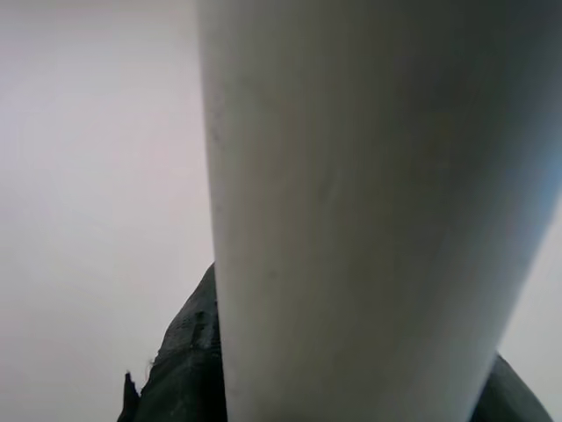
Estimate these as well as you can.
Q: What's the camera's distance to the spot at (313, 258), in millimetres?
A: Close to 52 millimetres.
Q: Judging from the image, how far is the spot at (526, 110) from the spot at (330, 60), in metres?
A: I get 0.068 metres.
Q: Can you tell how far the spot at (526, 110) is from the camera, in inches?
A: It's roughly 3.6 inches from the lens.
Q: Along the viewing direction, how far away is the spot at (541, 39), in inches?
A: I'd estimate 3.2 inches.
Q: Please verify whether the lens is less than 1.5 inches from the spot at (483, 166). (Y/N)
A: N
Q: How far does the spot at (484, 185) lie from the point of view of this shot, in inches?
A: I'd say 3.6 inches.
